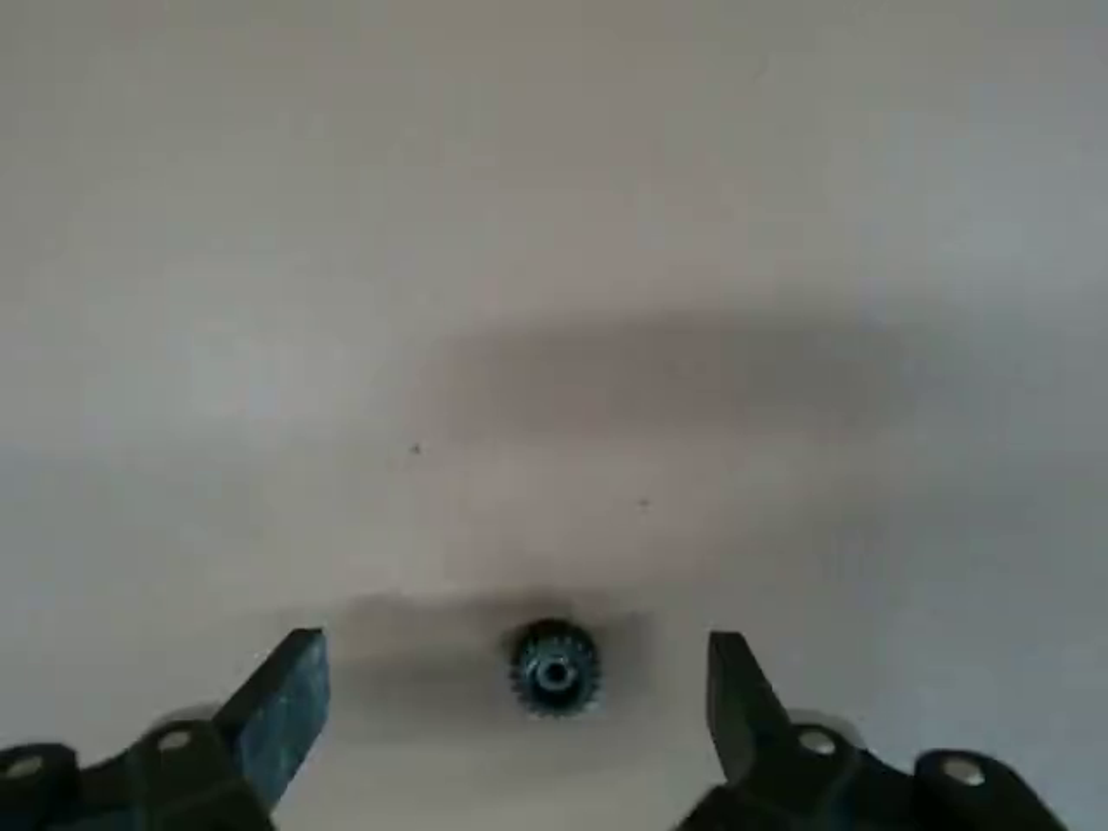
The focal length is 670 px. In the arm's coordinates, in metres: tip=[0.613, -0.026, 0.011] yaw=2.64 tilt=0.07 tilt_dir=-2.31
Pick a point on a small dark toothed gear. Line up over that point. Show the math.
Small dark toothed gear: at (556, 658)
Going straight down, the gripper lands at: (523, 628)
Gap right in the picture ≈ 0.008 m
Gap up in the picture ≈ -0.007 m
Picture right, in the arm's axes = (cos(yaw), sin(yaw)) = (cos(2.64), sin(2.64)) = (-0.877, 0.481)
Picture up, in the arm's axes = (-sin(yaw), cos(yaw)) = (-0.481, -0.877)
Move = gap right × picture right + gap up × picture up = 0.008 × (-0.877, 0.481) + (-0.007) × (-0.481, -0.877) = (-0.004, 0.010) m
Goal = tip + move = (0.613, -0.026) + (-0.004, 0.010) = (0.609, -0.016) m
Length of the move = √((-0.004)² + 0.010²) = 0.011 m
Lined up to begin with (within 0.02 m)? 0.011 < 0.02, so yes
